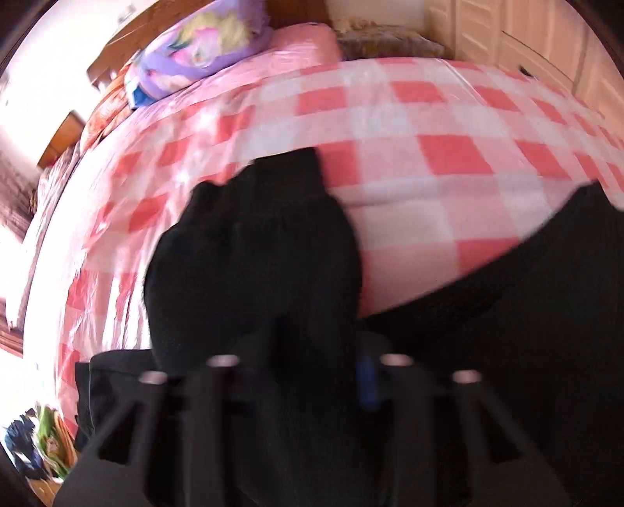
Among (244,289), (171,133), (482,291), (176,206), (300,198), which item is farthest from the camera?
(171,133)

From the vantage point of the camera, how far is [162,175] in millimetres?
282

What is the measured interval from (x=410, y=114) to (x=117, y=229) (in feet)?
1.287

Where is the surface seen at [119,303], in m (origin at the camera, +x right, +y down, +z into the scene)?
(-0.216, 0.051, 0.205)

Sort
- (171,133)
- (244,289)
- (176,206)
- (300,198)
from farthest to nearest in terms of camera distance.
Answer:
(171,133) > (176,206) > (300,198) > (244,289)

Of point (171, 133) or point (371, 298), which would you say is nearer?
point (371, 298)

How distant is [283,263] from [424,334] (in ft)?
0.323

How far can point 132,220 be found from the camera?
257 millimetres

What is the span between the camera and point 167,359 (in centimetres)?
12.9

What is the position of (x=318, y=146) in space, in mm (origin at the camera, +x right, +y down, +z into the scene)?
(7, -106, 211)

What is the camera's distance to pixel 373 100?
22.5 centimetres

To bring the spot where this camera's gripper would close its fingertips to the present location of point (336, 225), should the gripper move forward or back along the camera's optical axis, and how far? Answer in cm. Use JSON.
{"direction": "forward", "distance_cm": 3.6}

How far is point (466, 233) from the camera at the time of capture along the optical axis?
145mm

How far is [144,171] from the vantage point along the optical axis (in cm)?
29.7

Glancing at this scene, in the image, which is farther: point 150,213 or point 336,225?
point 150,213

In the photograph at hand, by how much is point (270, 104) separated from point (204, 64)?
2.533ft

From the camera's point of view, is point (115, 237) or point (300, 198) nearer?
point (300, 198)

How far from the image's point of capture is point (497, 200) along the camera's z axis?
0.487ft

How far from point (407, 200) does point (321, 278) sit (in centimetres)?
8.8

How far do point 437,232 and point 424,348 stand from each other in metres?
0.080

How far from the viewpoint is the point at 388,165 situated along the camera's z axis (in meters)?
0.184

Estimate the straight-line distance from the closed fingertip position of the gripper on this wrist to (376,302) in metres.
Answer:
0.043

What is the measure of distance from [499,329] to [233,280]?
17.6cm

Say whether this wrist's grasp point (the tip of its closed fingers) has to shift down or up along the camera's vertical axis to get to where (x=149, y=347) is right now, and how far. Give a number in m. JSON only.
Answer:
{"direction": "down", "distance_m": 0.049}

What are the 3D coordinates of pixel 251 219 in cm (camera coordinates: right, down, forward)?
(-4.6, -3.0, 18.1)

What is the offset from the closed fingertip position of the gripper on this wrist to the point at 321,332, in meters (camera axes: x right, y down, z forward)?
(0.006, 0.006, -0.003)

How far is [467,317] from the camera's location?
115 millimetres
